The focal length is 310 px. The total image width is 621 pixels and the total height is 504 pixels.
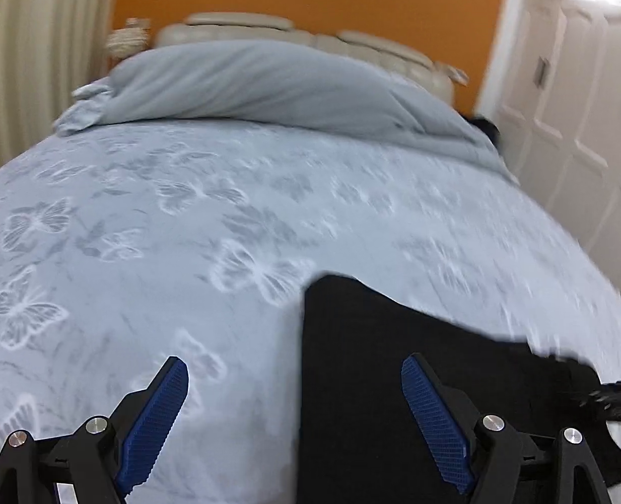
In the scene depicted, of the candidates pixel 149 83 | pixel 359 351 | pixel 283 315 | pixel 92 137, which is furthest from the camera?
pixel 149 83

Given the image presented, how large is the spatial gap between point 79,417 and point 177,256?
214 millimetres

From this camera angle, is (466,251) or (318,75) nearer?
(466,251)

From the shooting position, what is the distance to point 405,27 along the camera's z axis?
166.8 centimetres

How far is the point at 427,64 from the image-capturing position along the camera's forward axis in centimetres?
169.4

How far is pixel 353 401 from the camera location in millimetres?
209

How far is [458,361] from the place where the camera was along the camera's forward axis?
27.3 centimetres

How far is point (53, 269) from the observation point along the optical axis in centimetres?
27.3

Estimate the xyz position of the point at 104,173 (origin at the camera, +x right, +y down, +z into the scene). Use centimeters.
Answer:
(-38.4, -15.6, 48.3)

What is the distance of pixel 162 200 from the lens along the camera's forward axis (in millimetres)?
439

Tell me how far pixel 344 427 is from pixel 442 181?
2.618 feet

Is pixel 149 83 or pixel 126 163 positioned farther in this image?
pixel 149 83

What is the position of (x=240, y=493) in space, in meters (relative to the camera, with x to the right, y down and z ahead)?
(-0.045, 0.158, 0.157)

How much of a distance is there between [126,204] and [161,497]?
40.2 cm

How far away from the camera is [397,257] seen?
0.430 meters

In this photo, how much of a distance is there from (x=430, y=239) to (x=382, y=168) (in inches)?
12.83

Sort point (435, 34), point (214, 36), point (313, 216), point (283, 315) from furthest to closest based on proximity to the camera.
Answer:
point (435, 34)
point (214, 36)
point (313, 216)
point (283, 315)

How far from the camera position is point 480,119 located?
1965 mm

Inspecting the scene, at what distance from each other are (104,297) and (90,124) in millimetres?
740

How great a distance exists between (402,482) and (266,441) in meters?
0.102

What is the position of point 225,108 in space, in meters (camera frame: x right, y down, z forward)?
(-0.251, -0.440, 0.856)

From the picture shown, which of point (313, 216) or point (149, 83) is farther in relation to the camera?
point (149, 83)

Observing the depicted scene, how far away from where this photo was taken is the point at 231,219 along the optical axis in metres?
0.427
